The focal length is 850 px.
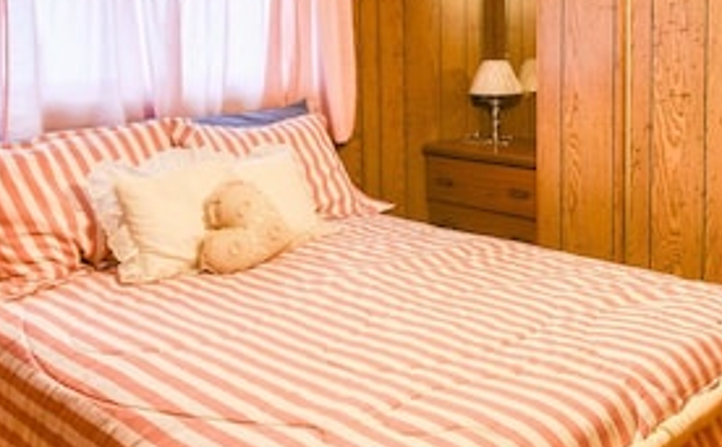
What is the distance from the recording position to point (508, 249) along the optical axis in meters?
2.53

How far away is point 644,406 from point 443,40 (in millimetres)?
2703

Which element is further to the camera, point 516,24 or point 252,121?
point 516,24

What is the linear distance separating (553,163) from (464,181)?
0.55m

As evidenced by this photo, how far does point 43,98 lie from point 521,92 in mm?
2057

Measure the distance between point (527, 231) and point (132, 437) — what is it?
2.32 metres

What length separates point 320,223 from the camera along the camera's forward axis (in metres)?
2.77

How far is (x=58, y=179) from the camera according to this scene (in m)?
2.49

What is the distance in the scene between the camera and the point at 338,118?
3.51 m

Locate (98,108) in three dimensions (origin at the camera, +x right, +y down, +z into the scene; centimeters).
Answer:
(-86, -39, 292)

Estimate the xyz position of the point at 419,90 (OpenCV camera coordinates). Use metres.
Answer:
(0.28, -0.62, 3.89)

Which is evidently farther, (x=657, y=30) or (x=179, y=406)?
(x=657, y=30)

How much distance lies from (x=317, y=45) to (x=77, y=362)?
6.28 feet

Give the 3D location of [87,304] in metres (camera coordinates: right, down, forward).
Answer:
(-0.65, 0.19, 2.18)

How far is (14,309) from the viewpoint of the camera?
215cm

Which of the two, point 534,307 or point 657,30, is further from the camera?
point 657,30

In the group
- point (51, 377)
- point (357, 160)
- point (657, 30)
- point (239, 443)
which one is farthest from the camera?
point (357, 160)

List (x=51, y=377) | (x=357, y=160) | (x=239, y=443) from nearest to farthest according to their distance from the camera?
(x=239, y=443) → (x=51, y=377) → (x=357, y=160)

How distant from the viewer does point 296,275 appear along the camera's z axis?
236cm

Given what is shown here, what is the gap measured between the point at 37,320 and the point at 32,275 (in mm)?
287

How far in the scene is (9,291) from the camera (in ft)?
7.41

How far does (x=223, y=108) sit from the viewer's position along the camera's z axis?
322cm

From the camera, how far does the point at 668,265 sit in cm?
302
